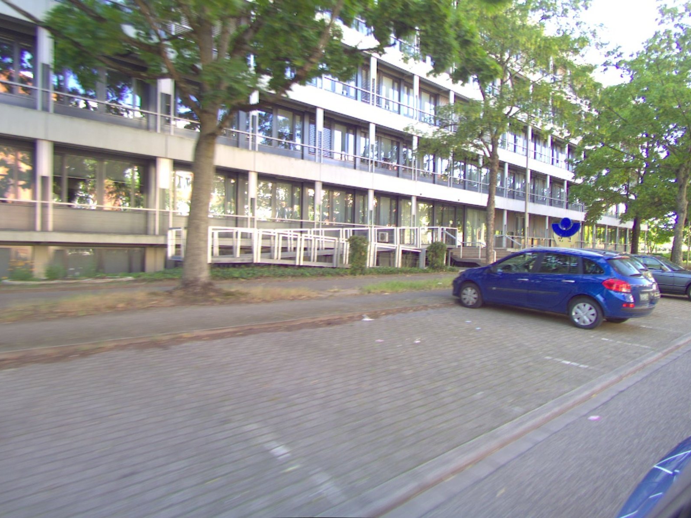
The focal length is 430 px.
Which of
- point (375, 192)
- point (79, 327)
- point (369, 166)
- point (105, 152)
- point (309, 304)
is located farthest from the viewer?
point (375, 192)

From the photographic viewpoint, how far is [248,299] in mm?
9059

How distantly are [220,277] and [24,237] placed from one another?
21.5 feet

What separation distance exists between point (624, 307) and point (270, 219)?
51.6 feet

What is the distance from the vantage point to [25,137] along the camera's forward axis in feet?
43.7

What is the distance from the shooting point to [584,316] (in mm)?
8566

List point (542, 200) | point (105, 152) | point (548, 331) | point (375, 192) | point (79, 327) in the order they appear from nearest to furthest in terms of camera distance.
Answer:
point (79, 327)
point (548, 331)
point (105, 152)
point (375, 192)
point (542, 200)

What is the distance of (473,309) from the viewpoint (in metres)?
10.0

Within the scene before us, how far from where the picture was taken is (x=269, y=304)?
891 centimetres

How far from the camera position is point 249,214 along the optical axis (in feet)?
65.5

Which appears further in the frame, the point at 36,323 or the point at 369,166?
the point at 369,166

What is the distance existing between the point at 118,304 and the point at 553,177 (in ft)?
129

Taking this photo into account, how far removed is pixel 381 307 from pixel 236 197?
1243 cm

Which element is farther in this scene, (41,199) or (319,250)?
(319,250)

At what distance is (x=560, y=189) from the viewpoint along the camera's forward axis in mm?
45900

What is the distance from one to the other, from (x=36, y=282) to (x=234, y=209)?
9.97 meters

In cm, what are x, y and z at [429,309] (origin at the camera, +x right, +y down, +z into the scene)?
(186, 108, 970)

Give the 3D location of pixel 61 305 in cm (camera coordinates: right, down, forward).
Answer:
(-481, 76, 703)

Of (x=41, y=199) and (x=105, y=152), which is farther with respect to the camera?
(x=105, y=152)

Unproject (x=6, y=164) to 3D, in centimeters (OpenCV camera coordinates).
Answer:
(-1138, -305, 1379)

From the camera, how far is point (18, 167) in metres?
14.0

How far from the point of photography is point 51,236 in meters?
13.6

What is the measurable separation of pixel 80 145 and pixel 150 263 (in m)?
4.89
